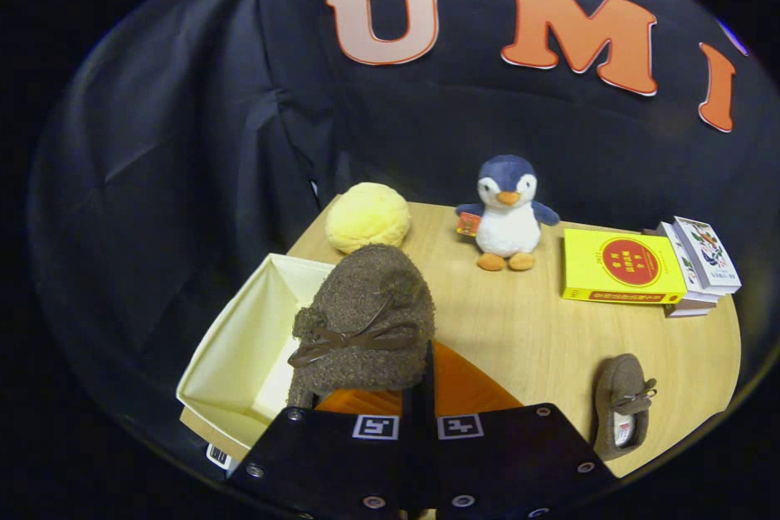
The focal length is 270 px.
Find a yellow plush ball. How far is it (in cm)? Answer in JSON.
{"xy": [368, 216], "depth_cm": 47.1}
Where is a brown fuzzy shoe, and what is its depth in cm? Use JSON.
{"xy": [363, 328], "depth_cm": 11.7}
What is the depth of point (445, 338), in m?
0.388
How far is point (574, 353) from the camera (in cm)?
33.6
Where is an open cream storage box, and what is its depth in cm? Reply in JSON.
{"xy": [240, 342], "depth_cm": 26.7}
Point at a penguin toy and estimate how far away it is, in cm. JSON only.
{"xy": [507, 212], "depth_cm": 44.0}
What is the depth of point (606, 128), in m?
0.463
